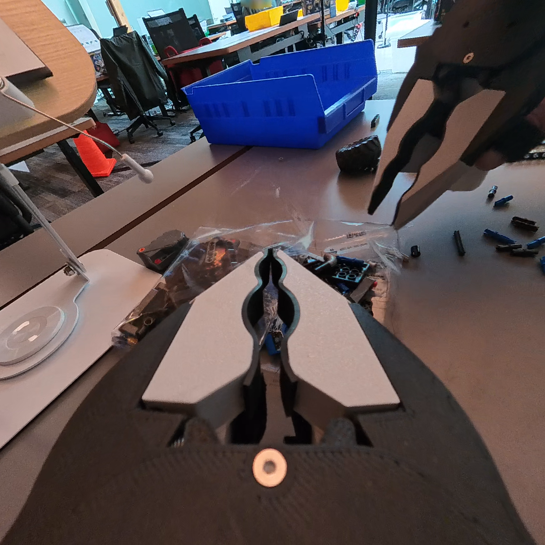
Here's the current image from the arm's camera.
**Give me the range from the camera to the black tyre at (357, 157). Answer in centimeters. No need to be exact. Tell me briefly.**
The camera sees the black tyre at (357, 157) at a depth of 34 cm.

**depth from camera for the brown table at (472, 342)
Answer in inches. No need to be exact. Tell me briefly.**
The distance between the lens and the brown table at (472, 342) is 7 in.

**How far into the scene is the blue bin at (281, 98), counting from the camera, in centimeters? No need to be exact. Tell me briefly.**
Seen from the camera, the blue bin at (281, 98) lies at a depth of 41 cm.

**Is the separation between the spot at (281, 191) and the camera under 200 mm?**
nope

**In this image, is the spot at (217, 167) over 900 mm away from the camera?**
nope

